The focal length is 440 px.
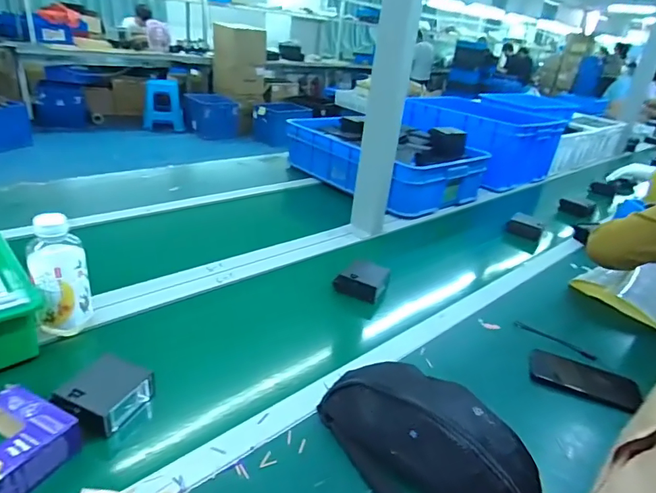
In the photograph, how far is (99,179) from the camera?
1.25 m

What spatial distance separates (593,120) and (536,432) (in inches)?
87.00

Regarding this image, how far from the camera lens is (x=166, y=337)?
1.32m

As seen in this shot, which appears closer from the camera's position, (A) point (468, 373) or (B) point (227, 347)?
(A) point (468, 373)

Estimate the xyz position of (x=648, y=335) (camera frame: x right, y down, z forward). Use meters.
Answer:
(0.609, 0.168, 0.830)

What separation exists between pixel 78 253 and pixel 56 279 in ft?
0.15

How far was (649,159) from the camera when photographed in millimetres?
2205

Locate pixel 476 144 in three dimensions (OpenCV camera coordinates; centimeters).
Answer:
(53.9, -36.9, 158.6)

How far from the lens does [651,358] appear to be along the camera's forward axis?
799 millimetres

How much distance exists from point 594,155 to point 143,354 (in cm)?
204.6

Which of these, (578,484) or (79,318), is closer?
(578,484)

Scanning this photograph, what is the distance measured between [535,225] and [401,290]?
539 millimetres

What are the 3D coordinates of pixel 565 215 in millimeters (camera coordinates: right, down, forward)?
(780, -101, 1436)

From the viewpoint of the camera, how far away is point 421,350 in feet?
2.35

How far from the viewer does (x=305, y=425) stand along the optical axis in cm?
56.6

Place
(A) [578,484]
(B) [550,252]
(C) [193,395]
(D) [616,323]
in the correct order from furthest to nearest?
(C) [193,395] → (B) [550,252] → (D) [616,323] → (A) [578,484]

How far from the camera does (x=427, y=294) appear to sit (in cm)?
158.9

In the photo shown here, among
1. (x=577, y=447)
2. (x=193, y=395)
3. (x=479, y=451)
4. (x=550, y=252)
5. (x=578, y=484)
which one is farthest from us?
(x=193, y=395)

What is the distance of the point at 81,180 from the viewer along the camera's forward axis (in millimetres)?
1224

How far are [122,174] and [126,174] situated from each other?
0.01m

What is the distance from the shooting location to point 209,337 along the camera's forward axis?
135.5cm

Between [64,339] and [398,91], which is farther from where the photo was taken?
[398,91]

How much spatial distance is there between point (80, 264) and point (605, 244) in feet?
2.95
